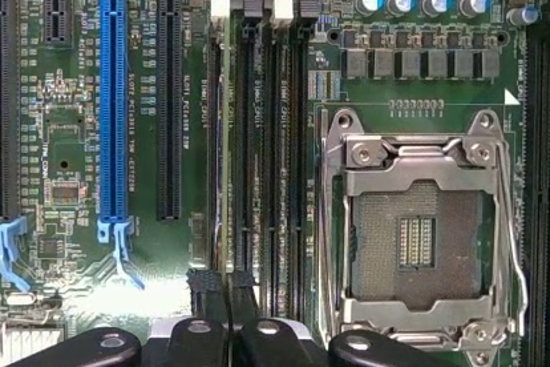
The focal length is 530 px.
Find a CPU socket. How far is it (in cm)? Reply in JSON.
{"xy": [416, 218], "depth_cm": 20.0}
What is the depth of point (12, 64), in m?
0.193
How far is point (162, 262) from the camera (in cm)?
20.0
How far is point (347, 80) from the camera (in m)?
0.201
